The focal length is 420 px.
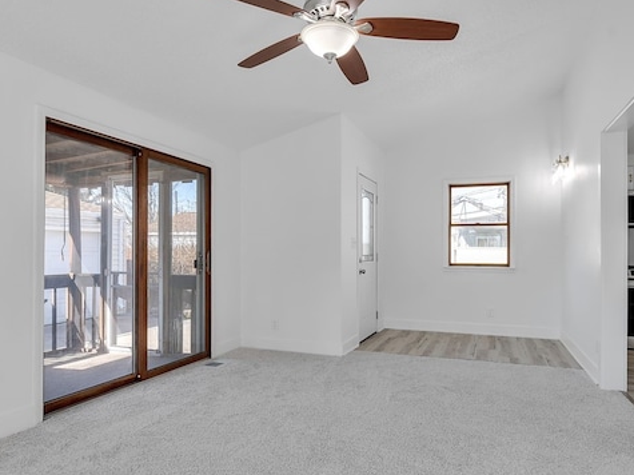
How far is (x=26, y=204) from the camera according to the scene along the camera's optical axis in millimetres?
2987

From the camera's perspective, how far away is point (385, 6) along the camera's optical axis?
305 centimetres

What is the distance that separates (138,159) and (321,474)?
3.12 m

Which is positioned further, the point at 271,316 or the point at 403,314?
the point at 403,314

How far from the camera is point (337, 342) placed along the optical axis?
15.6 feet

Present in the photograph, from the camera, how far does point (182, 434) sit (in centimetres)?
273

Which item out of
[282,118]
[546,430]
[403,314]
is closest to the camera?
[546,430]

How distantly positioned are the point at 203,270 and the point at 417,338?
2909 millimetres

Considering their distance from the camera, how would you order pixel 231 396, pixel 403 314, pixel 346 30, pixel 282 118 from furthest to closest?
pixel 403 314 → pixel 282 118 → pixel 231 396 → pixel 346 30

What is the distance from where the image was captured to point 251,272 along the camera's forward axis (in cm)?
527

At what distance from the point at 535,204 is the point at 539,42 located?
2.33 metres

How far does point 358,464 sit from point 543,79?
455 centimetres

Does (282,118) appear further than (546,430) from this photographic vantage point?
Yes

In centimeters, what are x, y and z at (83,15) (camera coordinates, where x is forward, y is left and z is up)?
(265, 137, 131)

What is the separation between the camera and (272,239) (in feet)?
16.9

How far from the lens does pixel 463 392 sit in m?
3.41

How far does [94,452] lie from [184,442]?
491 millimetres

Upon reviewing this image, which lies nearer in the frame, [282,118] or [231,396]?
[231,396]

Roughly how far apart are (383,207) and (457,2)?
3.53 metres

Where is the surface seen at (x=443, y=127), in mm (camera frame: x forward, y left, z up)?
(6021, -1821, 1571)

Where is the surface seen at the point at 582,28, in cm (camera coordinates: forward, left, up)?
(378, -242, 190)

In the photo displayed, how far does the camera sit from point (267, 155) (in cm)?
525

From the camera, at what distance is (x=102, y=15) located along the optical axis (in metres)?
2.67
